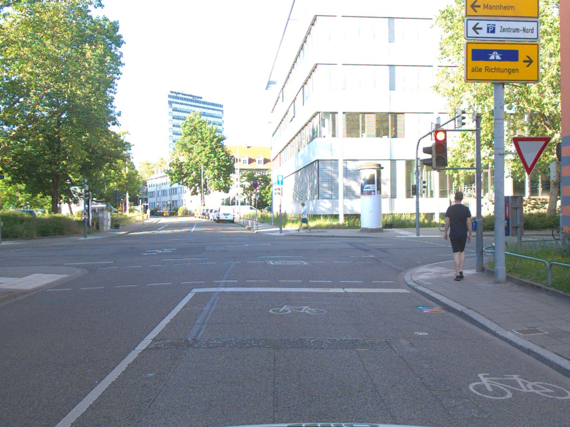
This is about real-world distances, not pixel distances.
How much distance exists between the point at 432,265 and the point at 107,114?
2611 cm

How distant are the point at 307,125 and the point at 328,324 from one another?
46474 millimetres

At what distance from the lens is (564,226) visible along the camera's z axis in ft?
38.2

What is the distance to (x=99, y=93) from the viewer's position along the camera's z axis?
1302 inches

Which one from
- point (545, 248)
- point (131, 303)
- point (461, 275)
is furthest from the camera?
point (545, 248)

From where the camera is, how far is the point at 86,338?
24.3ft

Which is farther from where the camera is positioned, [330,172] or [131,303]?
[330,172]

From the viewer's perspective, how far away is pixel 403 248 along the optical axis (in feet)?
71.5

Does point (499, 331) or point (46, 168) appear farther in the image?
point (46, 168)

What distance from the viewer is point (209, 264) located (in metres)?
16.3

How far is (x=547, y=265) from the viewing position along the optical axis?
456 inches

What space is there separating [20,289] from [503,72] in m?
10.9

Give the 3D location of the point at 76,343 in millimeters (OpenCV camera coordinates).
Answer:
(-2565, 1524, 7181)

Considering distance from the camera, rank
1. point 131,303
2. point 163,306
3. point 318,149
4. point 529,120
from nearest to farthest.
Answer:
1. point 163,306
2. point 131,303
3. point 529,120
4. point 318,149

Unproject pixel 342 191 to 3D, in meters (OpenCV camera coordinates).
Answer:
(4.31, -1.60, 43.16)

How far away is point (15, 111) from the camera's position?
36.0m

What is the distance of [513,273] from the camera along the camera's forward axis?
1155cm

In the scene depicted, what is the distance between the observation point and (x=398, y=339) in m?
7.07

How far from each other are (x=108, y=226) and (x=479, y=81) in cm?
3981

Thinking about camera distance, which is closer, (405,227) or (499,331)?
(499,331)

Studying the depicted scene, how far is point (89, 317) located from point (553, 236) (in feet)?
38.6

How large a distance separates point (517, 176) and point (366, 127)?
506 inches

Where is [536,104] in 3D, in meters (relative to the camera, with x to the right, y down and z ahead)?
(14.59, -6.02, 32.91)
